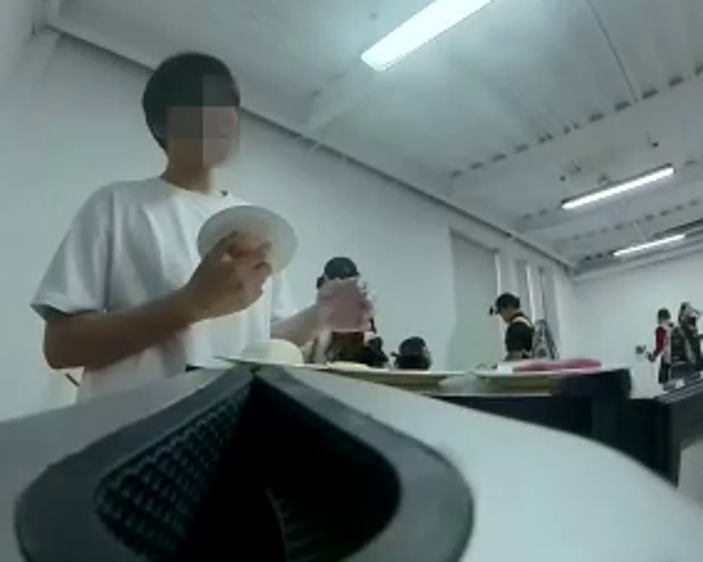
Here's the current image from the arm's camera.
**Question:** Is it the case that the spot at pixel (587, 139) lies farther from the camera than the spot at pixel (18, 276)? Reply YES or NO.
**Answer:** YES.

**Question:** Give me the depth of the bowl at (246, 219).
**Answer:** 0.51m.

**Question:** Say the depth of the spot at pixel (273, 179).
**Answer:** 2.52m.

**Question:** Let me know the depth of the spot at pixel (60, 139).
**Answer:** 1.51m.

